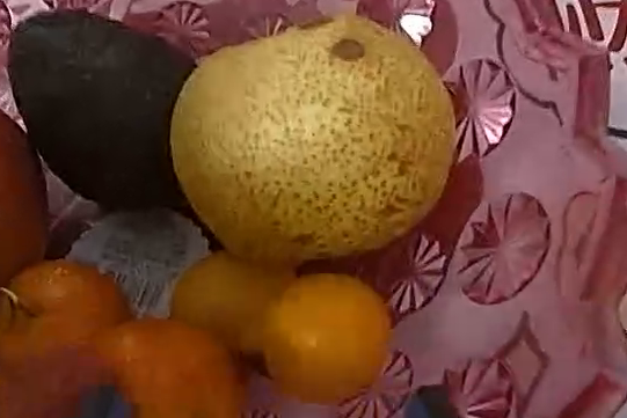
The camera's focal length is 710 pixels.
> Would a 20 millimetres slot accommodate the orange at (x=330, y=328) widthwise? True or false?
false
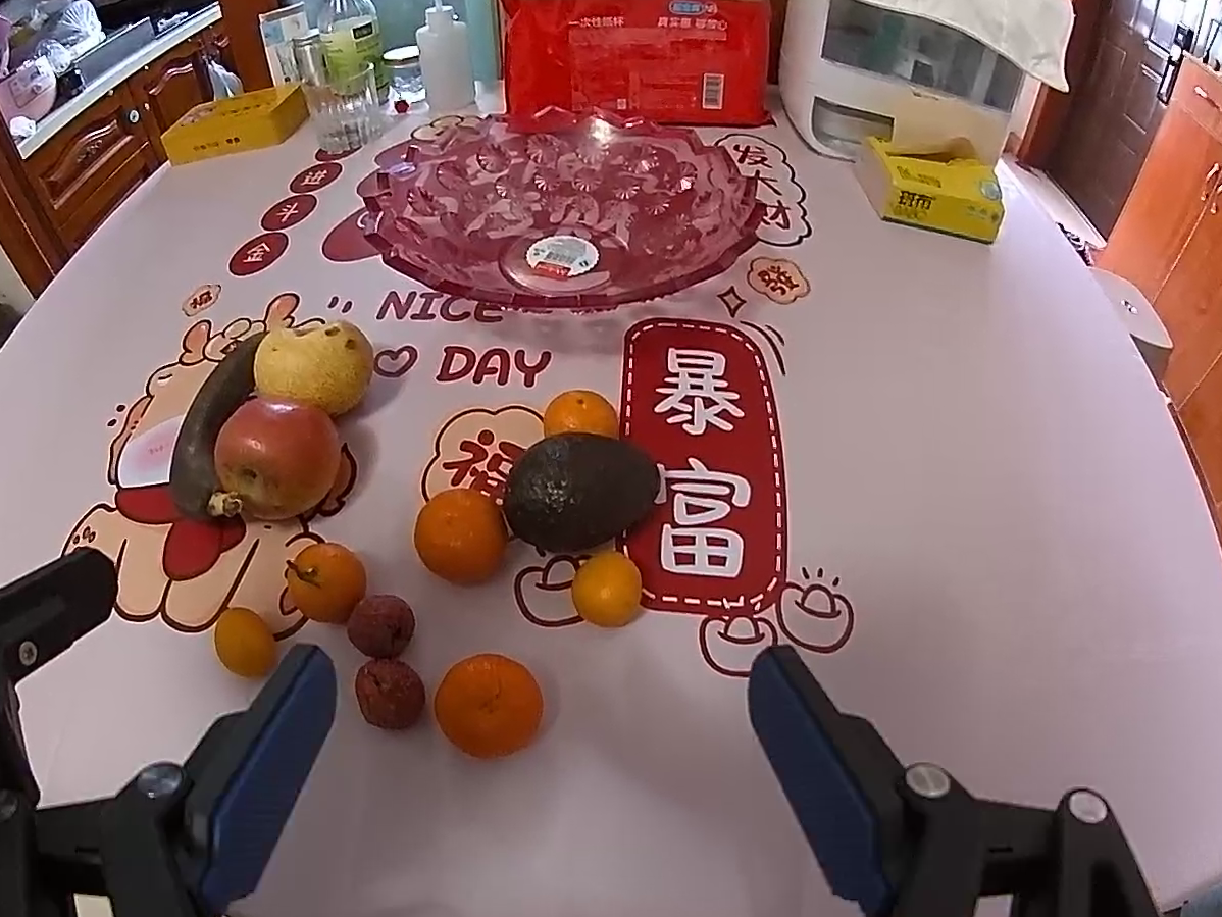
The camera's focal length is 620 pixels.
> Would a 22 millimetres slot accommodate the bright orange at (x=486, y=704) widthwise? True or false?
false
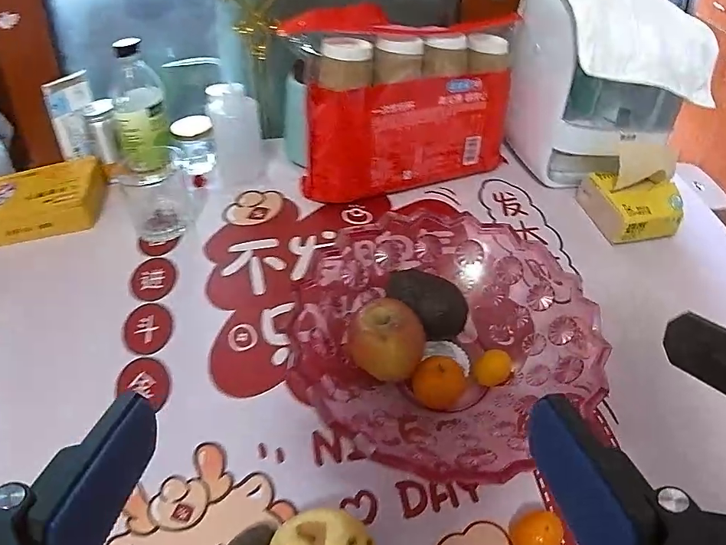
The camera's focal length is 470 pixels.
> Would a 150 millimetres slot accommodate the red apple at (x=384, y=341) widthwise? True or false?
true
